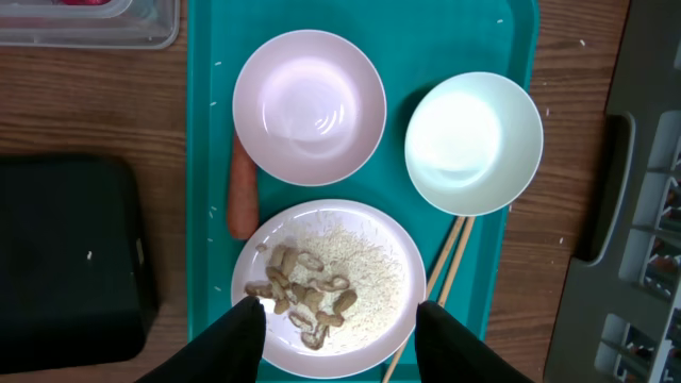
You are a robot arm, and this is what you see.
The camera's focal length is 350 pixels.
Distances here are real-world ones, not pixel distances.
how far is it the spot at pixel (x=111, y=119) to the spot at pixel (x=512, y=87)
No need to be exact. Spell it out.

thirty-five centimetres

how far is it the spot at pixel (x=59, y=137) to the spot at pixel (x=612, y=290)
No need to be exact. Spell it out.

fifty-three centimetres

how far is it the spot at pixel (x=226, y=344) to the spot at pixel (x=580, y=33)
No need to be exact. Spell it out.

forty-one centimetres

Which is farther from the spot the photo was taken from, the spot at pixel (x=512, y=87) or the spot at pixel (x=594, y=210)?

the spot at pixel (x=594, y=210)

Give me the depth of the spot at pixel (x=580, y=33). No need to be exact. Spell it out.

thirty-three centimetres

